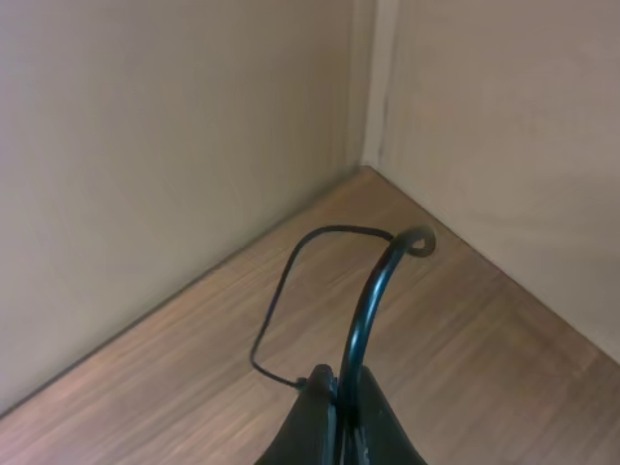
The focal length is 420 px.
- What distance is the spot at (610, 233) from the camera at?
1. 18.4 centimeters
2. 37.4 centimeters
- 2. 37.4 centimeters
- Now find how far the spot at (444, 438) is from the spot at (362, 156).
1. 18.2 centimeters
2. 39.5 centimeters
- 2. 39.5 centimeters
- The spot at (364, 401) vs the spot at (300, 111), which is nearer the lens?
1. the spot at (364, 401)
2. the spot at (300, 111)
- 1. the spot at (364, 401)
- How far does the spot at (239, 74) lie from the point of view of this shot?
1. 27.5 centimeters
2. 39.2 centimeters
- 2. 39.2 centimeters
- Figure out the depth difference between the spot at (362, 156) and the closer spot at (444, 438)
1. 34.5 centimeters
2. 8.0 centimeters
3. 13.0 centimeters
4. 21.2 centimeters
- 4. 21.2 centimeters
